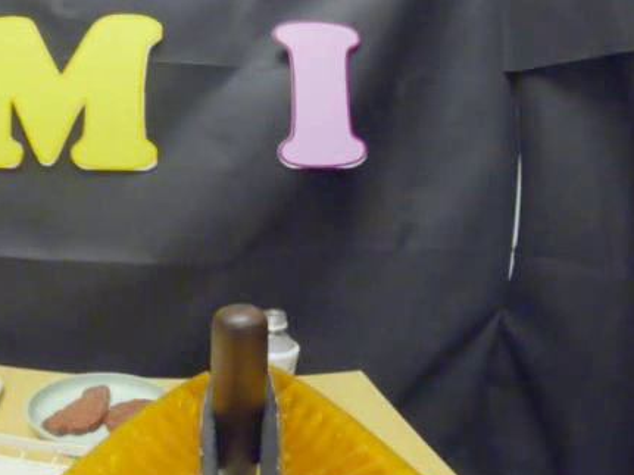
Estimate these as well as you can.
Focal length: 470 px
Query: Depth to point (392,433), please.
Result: 22.7 inches
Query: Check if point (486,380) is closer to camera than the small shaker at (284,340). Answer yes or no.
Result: no
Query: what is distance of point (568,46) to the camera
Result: 29.1 inches
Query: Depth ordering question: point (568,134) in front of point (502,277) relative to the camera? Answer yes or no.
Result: yes
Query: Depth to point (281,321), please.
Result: 20.2 inches
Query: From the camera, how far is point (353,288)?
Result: 34.5 inches
